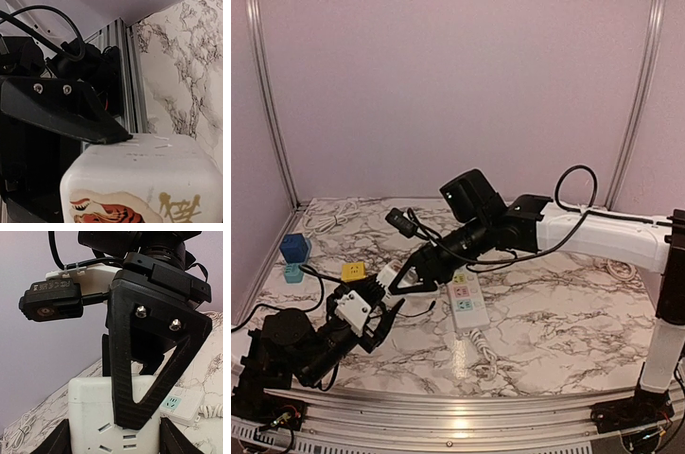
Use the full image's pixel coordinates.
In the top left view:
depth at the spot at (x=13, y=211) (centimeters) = 12.6
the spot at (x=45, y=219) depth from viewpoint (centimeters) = 11.1
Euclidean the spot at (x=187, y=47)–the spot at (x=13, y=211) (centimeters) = 39.4
